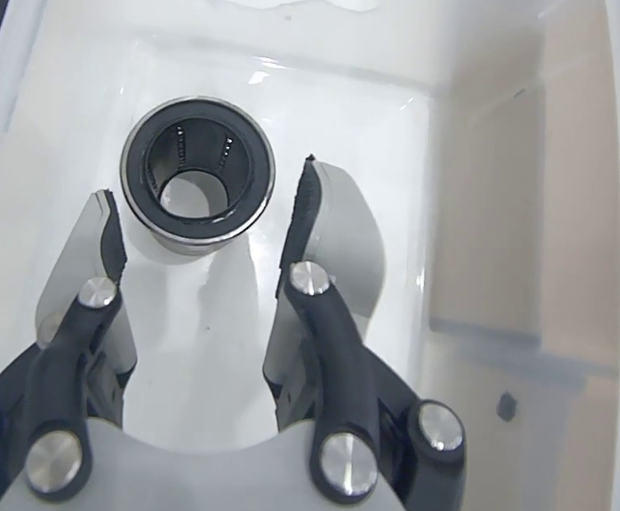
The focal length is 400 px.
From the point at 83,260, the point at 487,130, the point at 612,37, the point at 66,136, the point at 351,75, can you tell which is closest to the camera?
the point at 83,260

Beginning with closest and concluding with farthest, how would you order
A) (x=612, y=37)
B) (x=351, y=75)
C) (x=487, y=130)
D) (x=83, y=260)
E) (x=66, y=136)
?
(x=83, y=260), (x=612, y=37), (x=66, y=136), (x=487, y=130), (x=351, y=75)

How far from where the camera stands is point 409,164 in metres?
0.223

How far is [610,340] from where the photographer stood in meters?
0.133

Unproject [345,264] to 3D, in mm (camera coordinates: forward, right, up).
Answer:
(104, 8, -2)

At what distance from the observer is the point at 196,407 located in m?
0.187

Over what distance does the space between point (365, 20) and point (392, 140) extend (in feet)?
0.219

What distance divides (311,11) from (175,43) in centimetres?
7.5

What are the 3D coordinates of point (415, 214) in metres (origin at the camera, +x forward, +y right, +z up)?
(0.222, 0.054, 0.022)

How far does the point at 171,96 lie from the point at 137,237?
0.076 metres

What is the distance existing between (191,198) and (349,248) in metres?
0.109

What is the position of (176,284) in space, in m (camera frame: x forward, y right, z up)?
(0.185, -0.065, -0.015)

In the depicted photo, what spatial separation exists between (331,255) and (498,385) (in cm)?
10.5

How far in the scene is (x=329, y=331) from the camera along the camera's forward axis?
3.31 inches

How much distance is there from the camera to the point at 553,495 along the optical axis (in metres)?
0.143

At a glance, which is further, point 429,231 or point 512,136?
point 429,231

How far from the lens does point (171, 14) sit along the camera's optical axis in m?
0.170

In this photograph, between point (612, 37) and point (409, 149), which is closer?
point (612, 37)

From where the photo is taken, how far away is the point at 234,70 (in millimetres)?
197

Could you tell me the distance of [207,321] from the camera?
18.9cm

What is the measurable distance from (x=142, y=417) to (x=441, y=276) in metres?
0.157

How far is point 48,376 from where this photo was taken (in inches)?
2.58

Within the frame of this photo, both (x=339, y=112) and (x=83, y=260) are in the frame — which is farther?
(x=339, y=112)
